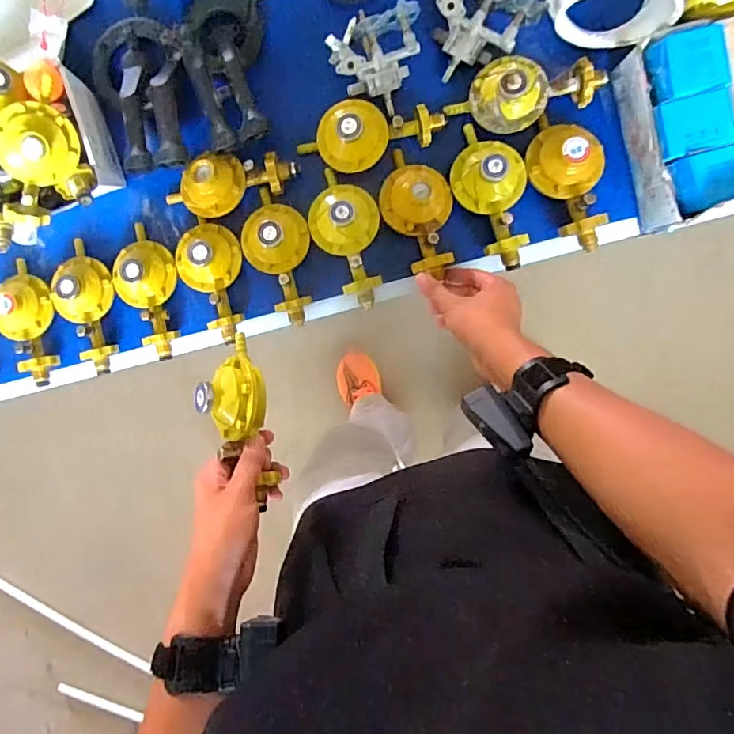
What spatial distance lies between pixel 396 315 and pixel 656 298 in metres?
0.761

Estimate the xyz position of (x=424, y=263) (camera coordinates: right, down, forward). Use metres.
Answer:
(0.063, -0.129, 0.623)

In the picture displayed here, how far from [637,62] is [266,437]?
22.21 inches

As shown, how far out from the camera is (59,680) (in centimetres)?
159.3

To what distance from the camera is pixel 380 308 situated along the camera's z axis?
1.374 metres

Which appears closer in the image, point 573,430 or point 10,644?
point 573,430

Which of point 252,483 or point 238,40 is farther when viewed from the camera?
point 238,40

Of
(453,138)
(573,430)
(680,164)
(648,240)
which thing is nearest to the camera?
(573,430)

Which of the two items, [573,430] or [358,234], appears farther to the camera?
[358,234]

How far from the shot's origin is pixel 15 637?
5.310 ft

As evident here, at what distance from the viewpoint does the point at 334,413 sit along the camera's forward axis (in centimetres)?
143.8

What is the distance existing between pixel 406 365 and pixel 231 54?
93.6cm

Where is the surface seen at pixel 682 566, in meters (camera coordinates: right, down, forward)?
(0.191, 0.120, 0.365)

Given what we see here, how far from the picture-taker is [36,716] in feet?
5.448

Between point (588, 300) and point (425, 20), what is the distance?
3.669 feet

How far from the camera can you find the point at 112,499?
5.326ft

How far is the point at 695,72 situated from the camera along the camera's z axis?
53.9 cm

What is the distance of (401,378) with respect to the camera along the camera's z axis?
1.399m

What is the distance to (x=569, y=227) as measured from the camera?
0.616 meters

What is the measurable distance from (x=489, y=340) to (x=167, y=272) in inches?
15.32

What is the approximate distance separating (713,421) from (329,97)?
1.630 m

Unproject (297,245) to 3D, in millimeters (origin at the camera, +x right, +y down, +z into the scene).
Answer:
(-88, -151, 606)

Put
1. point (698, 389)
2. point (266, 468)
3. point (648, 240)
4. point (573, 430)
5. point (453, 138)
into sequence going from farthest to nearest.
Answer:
point (698, 389) → point (648, 240) → point (453, 138) → point (266, 468) → point (573, 430)
